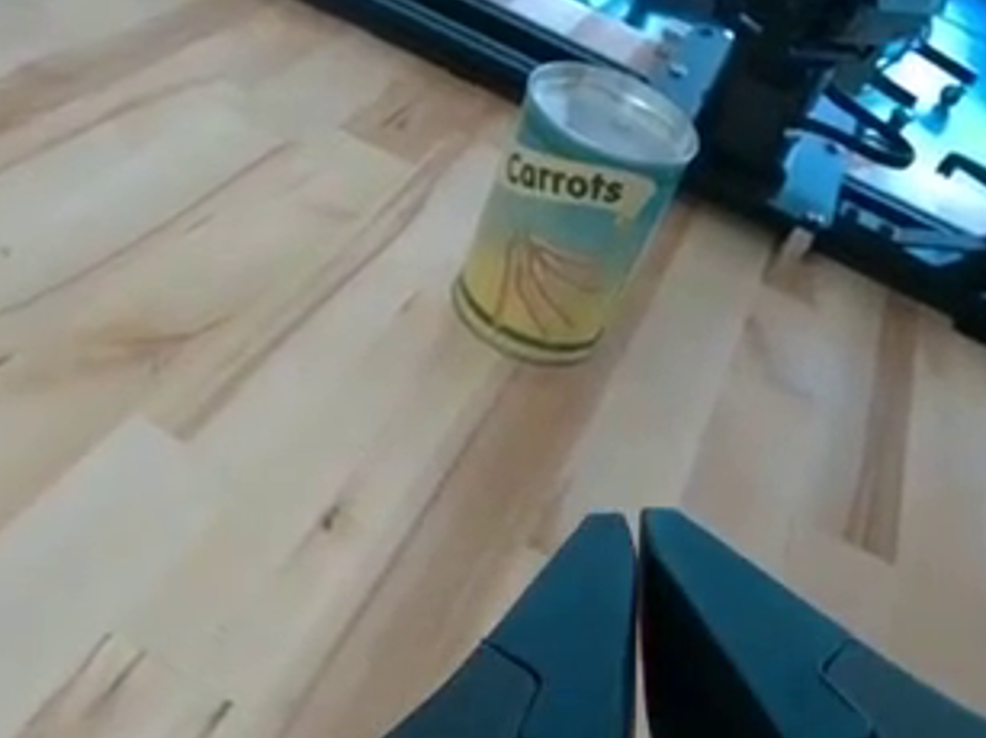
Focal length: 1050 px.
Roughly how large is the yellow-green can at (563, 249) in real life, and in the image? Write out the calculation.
Physical span ≈ 11.6 cm
Edges: (524, 356), (627, 76)
Span in pixels = √((627 − 524)² + (356 − 76)²) = 298 px
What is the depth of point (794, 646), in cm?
7.4
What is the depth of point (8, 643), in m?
0.266
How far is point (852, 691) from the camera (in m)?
0.067
